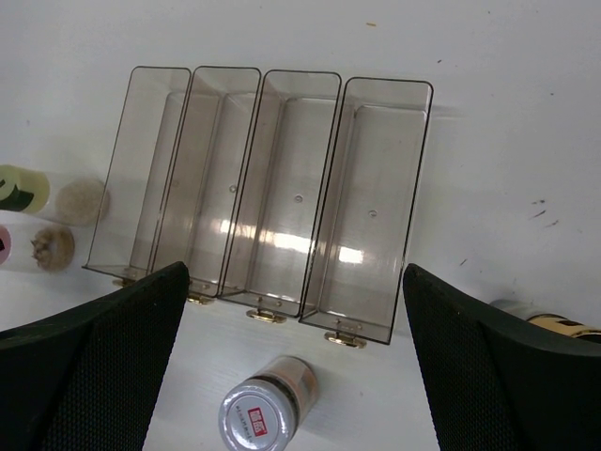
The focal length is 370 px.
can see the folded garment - False.
L/R of the jar @ x=258, y=415 w.r.t. gripper - Left.
